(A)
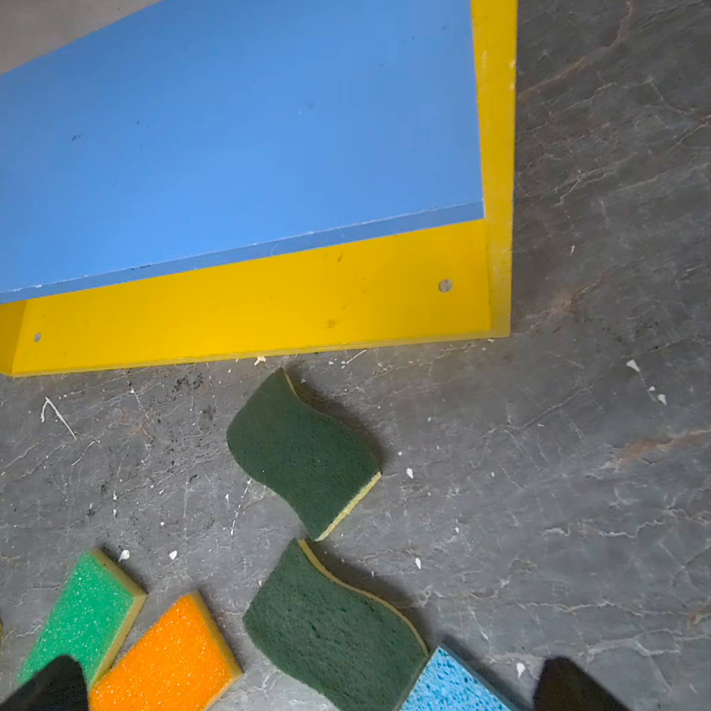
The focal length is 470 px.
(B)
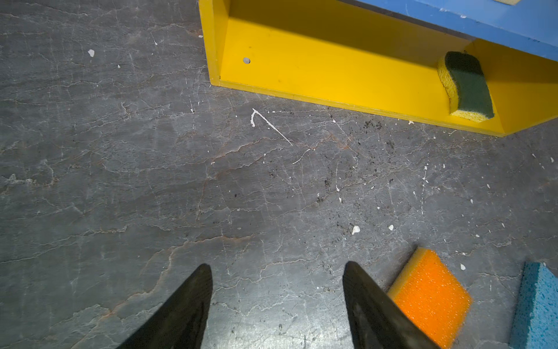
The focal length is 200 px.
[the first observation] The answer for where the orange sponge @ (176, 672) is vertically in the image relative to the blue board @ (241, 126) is down.
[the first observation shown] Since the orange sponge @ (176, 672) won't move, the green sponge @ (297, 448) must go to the left in the image to meet it.
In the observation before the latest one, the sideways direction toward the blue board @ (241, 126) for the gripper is left.
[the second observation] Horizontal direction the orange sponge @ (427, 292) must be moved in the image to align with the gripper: left.
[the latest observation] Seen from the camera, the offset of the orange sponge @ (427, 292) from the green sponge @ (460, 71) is 14 centimeters to the left, 28 centimeters down and 11 centimeters back.
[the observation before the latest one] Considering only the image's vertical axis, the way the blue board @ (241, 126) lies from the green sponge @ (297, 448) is up.
